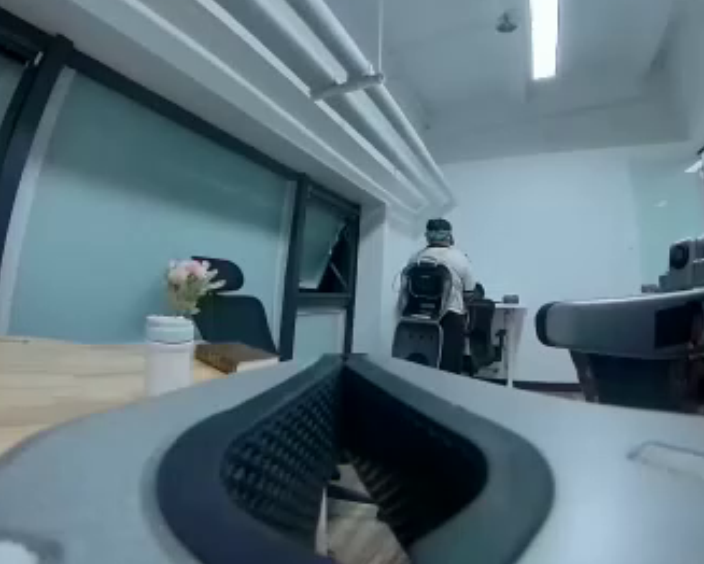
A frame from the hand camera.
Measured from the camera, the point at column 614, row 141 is 105.1 in away.
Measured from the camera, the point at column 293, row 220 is 87.0 in away.
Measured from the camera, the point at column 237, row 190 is 71.0 in away.
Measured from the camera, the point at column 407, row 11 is 79.9 in away.
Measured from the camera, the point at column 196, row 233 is 62.5 in away.
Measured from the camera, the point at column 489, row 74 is 107.3 in away.
